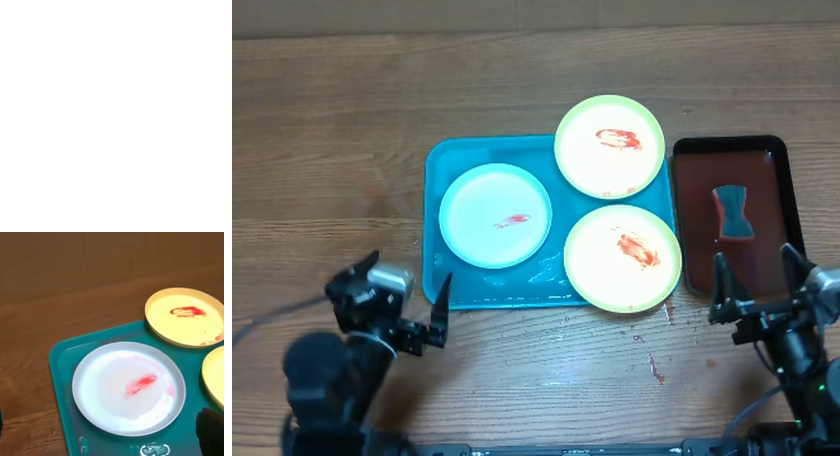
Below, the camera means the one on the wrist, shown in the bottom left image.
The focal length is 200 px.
Any idea how wide the white plate at (129, 388) is? [centimetres]
18 centimeters.
Where along the depth axis is the white plate at (129, 388), counting from the camera? [centimetres]
35 centimeters.
